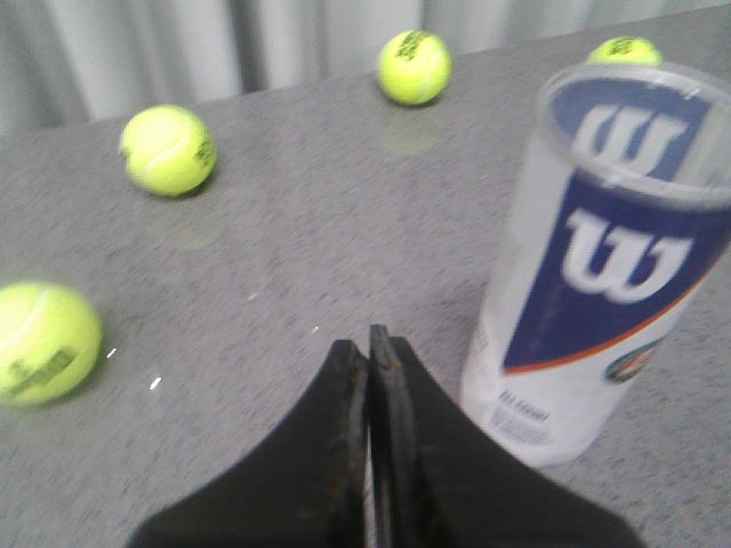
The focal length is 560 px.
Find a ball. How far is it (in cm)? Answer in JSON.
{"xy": [49, 324], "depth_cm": 29.2}
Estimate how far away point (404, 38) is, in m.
0.507
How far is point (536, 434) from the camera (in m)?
0.264
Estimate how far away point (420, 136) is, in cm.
51.3
